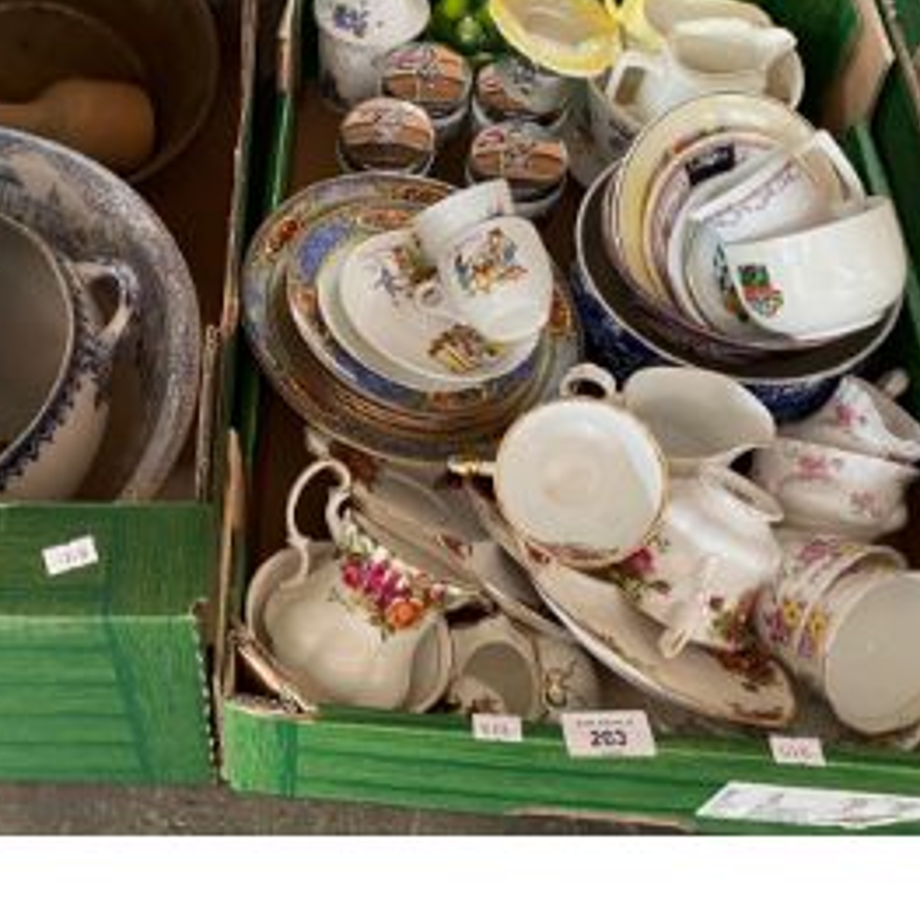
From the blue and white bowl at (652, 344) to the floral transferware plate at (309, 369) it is 0.23m.
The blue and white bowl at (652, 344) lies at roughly 1.36m from the camera.
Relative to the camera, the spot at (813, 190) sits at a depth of 1.36m.
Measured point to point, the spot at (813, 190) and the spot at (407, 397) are 0.30m apart.
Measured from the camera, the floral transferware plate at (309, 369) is 1.36m away.
